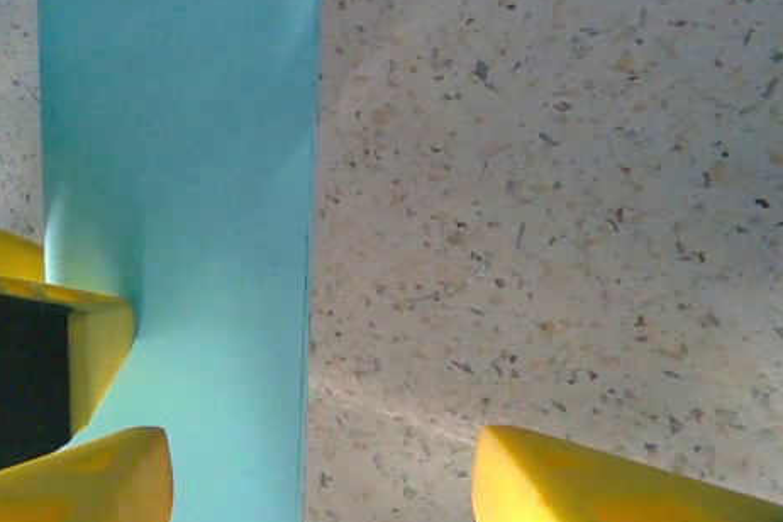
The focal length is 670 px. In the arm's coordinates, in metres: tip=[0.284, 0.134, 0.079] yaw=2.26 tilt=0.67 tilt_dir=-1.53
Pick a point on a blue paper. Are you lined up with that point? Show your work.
Blue paper: at (182, 51)
Going straight down, the gripper lands at: (484, 342)
Offset right in the picture ~ -0.087 m
Offset up in the picture ~ 0.074 m
Picture right, in the arm's axes = (cos(yaw), sin(yaw)) = (cos(2.26), sin(2.26)) = (-0.636, 0.772)
Picture up, in the arm's axes = (-sin(yaw), cos(yaw)) = (-0.772, -0.636)
Move = offset right * picture right + offset up * picture up = -0.087 * (-0.636, 0.772) + 0.074 * (-0.772, -0.636) = (-0.002, -0.114) m
Target = tip + move = (0.284, 0.134) + (-0.002, -0.114) = (0.282, 0.020) m
Length of the move = sqrt((-0.002)**2 + (-0.114)**2) = 0.114 m
Lined up (within 0.02 m)? 0.114 >= 0.02, so no
